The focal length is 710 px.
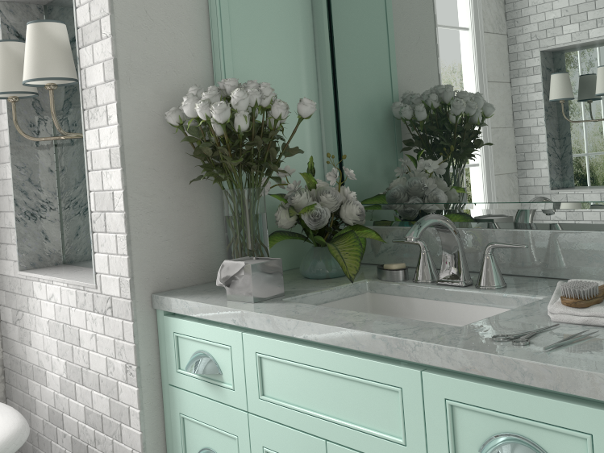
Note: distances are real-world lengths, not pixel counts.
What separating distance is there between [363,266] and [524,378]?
1233 mm

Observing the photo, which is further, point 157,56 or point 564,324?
point 157,56

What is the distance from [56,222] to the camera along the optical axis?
9.77ft

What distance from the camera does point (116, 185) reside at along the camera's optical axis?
2.19 metres

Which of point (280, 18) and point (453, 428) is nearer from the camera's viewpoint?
point (453, 428)

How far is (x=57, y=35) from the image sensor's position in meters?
2.35

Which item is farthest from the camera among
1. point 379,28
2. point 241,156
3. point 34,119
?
point 34,119

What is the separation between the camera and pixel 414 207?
7.62 feet

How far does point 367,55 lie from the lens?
2415mm

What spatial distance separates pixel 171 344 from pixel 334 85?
1067mm

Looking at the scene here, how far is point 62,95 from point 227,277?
133 cm

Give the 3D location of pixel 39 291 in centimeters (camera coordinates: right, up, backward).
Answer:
(-100, -24, -275)

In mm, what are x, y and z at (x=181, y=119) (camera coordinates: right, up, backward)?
(-369, 328, -2174)

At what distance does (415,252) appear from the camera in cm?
234

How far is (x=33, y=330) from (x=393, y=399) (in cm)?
180

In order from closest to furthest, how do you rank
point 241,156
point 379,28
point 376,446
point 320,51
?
point 376,446 < point 241,156 < point 379,28 < point 320,51

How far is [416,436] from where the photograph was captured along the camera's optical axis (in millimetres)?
1479

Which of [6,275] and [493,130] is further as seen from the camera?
[6,275]

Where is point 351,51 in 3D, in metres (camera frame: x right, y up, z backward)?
(0.18, 0.62, -2.47)

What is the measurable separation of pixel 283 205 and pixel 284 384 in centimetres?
66

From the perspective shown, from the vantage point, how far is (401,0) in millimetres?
2276

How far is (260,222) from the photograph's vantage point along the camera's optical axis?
2.15 metres

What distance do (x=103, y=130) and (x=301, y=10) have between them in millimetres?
851
